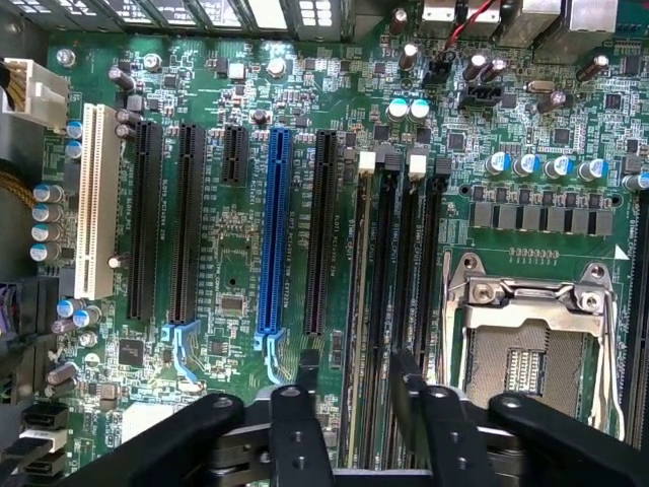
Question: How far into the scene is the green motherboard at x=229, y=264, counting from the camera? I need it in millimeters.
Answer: 185

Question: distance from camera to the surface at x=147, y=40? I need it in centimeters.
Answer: 18.3

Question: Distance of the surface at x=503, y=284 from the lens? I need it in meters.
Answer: 0.174

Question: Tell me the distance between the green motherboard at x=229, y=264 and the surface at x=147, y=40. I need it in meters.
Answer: 0.111

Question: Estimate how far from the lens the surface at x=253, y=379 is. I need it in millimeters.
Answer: 185

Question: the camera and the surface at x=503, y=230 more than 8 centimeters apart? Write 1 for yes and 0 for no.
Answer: 1

